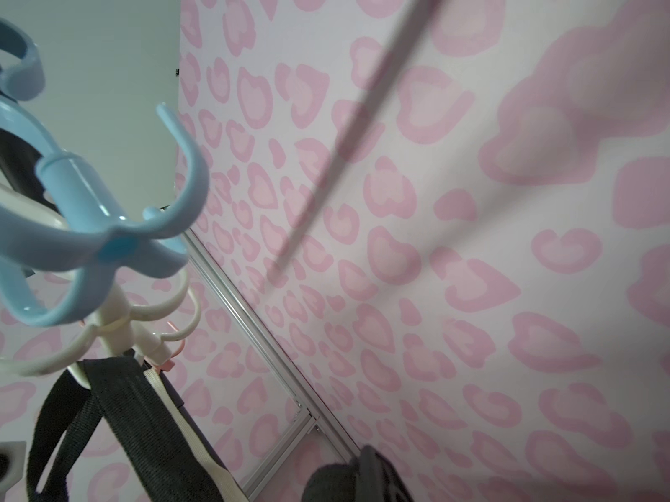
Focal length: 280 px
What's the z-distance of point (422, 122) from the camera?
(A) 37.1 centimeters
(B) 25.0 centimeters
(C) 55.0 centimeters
(B)
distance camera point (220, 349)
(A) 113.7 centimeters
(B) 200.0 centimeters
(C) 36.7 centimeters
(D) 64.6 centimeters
(D)
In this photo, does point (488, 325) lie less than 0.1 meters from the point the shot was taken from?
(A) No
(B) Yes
(A)
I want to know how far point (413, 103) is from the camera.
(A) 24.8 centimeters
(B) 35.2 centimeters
(A)
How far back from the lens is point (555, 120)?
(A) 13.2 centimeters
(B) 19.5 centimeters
(B)
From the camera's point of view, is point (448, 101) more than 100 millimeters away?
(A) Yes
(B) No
(A)
